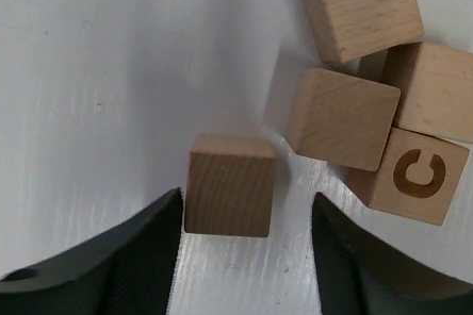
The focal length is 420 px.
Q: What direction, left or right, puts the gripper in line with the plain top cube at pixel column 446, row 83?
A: right
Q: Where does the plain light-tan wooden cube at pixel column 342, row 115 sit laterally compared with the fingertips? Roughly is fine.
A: 0.03 m to the right
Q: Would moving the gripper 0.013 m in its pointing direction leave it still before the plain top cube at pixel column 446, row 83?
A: yes
